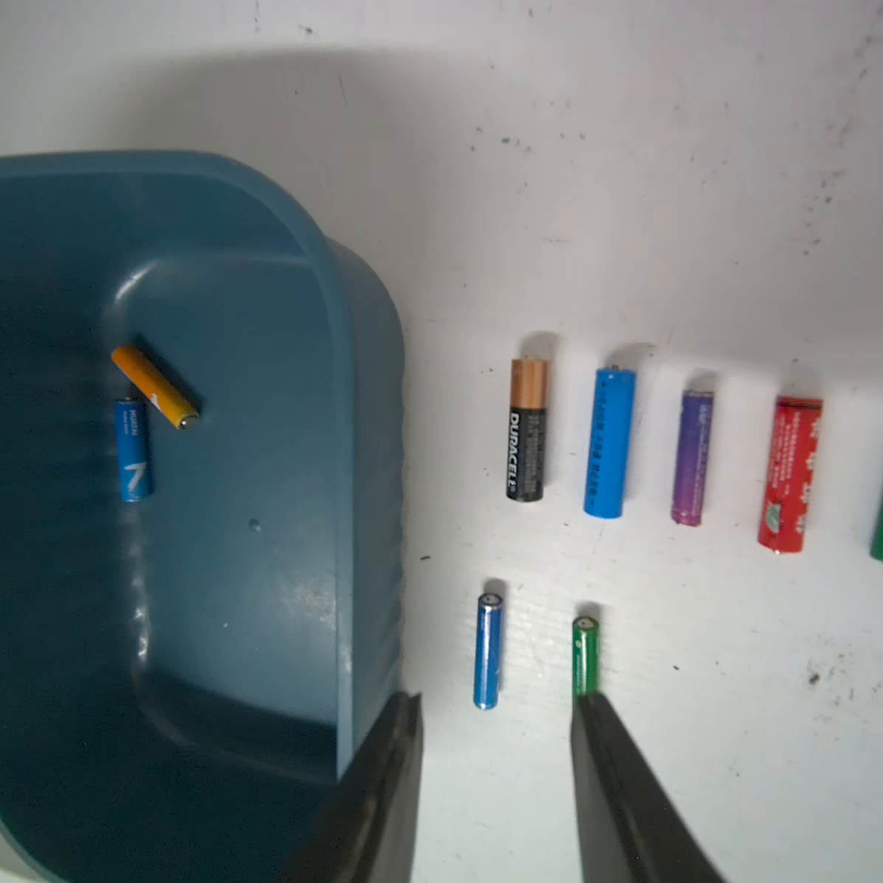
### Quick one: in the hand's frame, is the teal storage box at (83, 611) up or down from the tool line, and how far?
8 centimetres down

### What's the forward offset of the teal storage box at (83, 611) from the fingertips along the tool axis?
Around 11 centimetres

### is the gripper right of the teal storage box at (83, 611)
Yep

